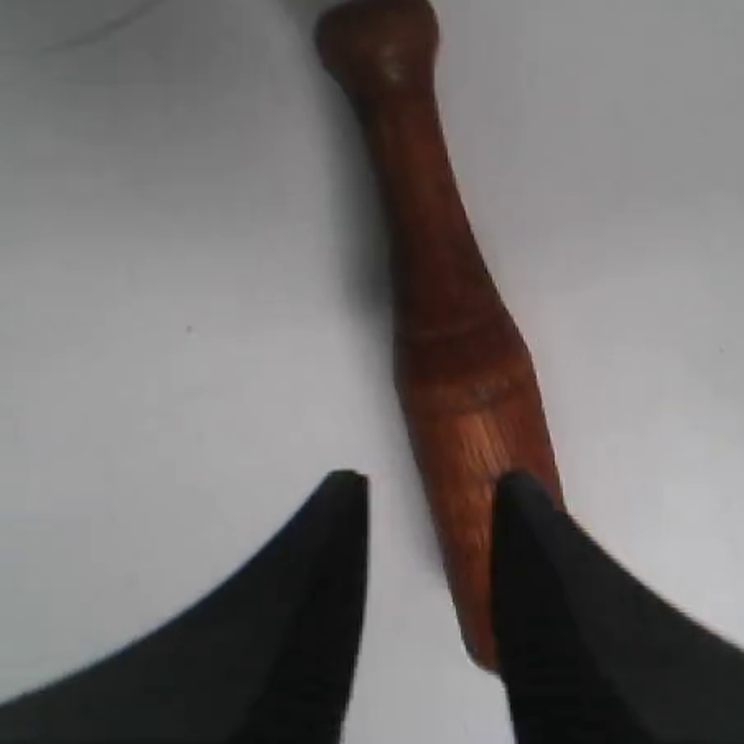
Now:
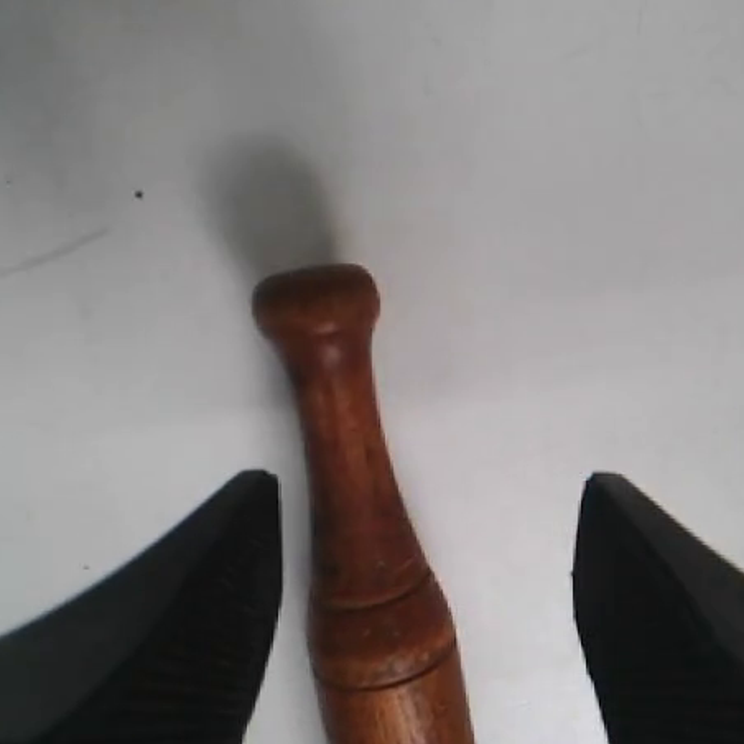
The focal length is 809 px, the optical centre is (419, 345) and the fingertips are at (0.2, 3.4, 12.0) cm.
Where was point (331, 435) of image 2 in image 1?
[401, 170]
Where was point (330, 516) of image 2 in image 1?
[405, 251]
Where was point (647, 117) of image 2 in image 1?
out of view
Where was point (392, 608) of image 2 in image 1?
[471, 337]
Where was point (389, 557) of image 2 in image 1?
[464, 288]
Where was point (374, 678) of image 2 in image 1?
[458, 403]
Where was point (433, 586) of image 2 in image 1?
[510, 322]
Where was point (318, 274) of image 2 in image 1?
out of view
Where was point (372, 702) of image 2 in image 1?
[458, 426]
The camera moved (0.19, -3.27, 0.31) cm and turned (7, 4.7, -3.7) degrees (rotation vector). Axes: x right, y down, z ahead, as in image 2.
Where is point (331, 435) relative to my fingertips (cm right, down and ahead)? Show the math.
Match in image 1: (401, 170)
Lens distortion: small
With the camera's turn undone = (401, 170) rotated by (-7, -4.7, 3.7) degrees = (343, 268)
Parallax in y = 268 − 435 = -167 px
Pixels from centre = 268 − 345 = -77 px
Depth = (focal length × move down − pixels from centre × move ahead) / parallax = (809 × (-3.27) − (-77) × 0.31) / (-167) = (-2645.43 − (-23.87)) / (-167) = -2621.56 / (-167) = 15.7 cm
Right of the camera = (x − centre x) × depth / focal length = (331 − 419) × 15.7 / 809 = -1.7 cm
Down from the camera = (y − centre y) × depth / focal length = (435 − 345) × 15.7 / 809 = 1.7 cm
From the fingertips = (right, down, depth) − fingertips = (-1.7, 1.7, 15.7) − (0.2, 3.4, 12.0) = (-1.9, -1.7, 3.7) cm
Between the fingers? no
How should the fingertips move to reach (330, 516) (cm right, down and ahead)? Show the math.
Match in image 1: (405, 251)
Lens distortion: small
With the camera's turn undone = (405, 251) rotated by (-7, -4.7, 3.7) degrees = (342, 347)
Parallax in y = 347 − 516 = -169 px
Pixels from centre = 347 − 345 = 2 px
Depth = (focal length × move down − pixels from centre × move ahead) / parallax = (809 × (-3.27) − 2 × 0.31) / (-169) = (-2645.43 − 0.62) / (-169) = -2646.05 / (-169) = 15.7 cm
Right of the camera = (x − centre x) × depth / focal length = (330 − 419) × 15.7 / 809 = -1.7 cm
Down from the camera = (y − centre y) × depth / focal length = (516 − 345) × 15.7 / 809 = 3.3 cm
From the fingertips = (right, down, depth) − fingertips = (-1.7, 3.3, 15.7) − (0.2, 3.4, 12.0) = (-1.9, -0.1, 3.7) cm
Between the fingers? no
